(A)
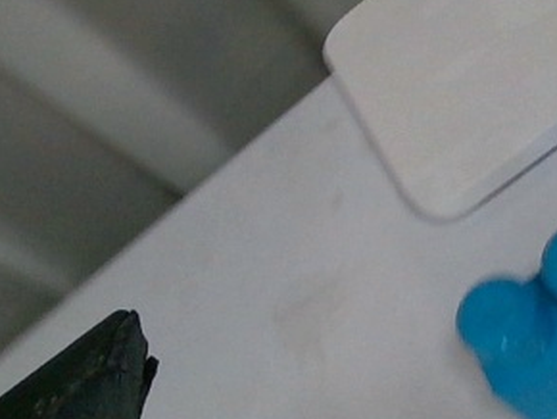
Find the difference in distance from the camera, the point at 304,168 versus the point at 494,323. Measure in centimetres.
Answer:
19.7 centimetres
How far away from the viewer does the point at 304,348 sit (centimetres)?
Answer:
35.9 centimetres
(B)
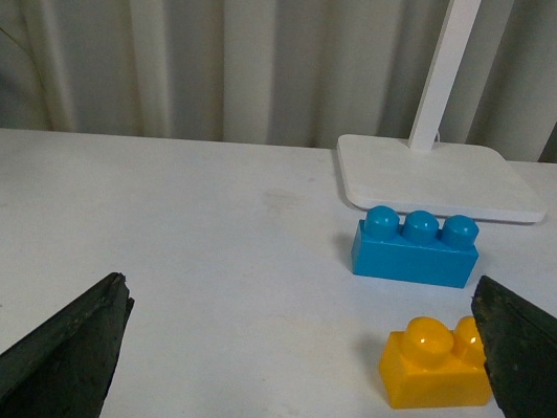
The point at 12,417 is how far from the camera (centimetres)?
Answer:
5.9 centimetres
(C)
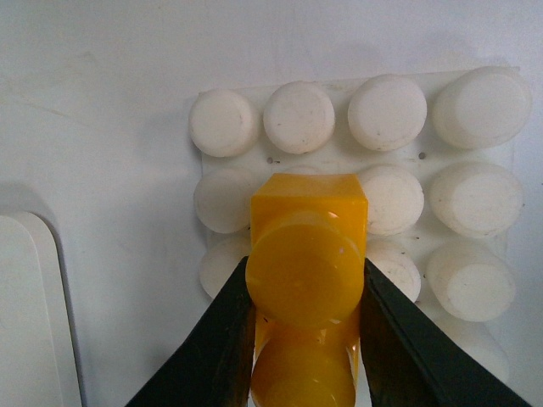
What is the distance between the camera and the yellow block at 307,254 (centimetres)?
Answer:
7.5 centimetres
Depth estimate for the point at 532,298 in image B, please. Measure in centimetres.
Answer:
36.5 centimetres
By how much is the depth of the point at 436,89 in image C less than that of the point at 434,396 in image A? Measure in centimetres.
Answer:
18.0 centimetres
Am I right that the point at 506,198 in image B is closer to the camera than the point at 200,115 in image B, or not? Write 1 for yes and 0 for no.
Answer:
1
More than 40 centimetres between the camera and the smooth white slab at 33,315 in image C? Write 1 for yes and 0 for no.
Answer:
0
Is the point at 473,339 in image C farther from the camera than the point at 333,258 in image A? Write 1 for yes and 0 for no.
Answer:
0
